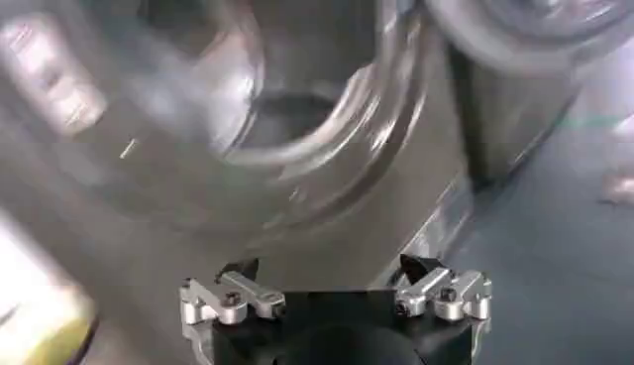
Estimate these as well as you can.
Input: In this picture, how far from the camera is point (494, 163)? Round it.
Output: ~73 cm.
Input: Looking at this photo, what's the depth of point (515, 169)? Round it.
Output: ~78 cm.
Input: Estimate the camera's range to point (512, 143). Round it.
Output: ~76 cm.
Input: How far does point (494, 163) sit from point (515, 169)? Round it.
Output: ~10 cm.
